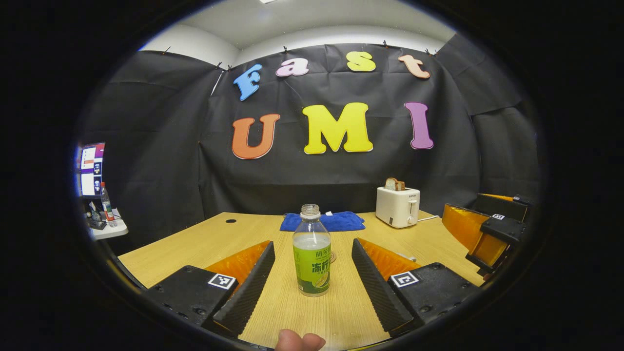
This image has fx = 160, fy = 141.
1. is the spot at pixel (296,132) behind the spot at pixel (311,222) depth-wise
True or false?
True.
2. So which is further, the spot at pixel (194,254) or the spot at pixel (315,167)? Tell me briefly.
The spot at pixel (315,167).
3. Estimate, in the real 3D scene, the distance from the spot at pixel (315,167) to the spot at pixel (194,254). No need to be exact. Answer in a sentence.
That's roughly 637 millimeters.
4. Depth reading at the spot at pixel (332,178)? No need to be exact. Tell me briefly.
About 707 millimeters.
